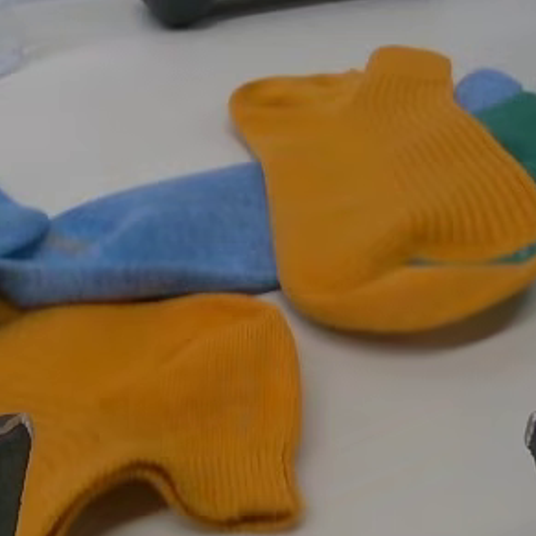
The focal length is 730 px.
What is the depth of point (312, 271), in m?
0.207
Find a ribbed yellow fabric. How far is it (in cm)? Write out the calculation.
Location: (407, 225)
Endpoints: (273, 225), (508, 156)
Apparent span = √((508 - 273)² + (225 - 156)²) = 245 px
Real span ≈ 7.8 cm
Distance = focal length × real span / apparent span = 730 × 7.8 / 245 = 23.2 cm
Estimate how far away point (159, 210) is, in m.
0.225
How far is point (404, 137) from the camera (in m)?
0.266
